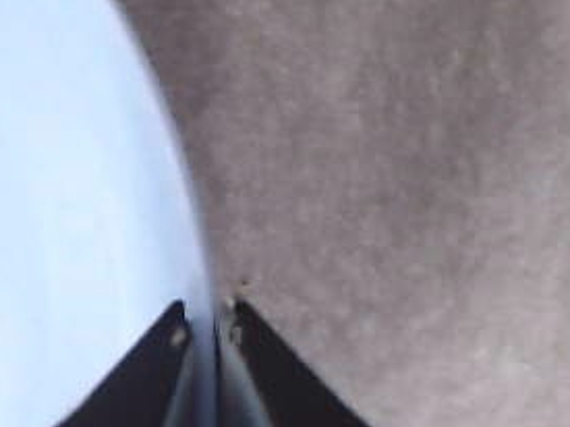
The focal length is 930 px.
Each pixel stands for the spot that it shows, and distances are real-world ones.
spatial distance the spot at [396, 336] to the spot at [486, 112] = 5.8 cm
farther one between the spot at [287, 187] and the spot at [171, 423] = the spot at [287, 187]
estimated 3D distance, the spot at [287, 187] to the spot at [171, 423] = 14.7 cm
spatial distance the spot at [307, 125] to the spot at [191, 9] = 4.6 cm
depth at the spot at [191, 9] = 25.0 cm
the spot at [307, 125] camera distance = 24.0 cm
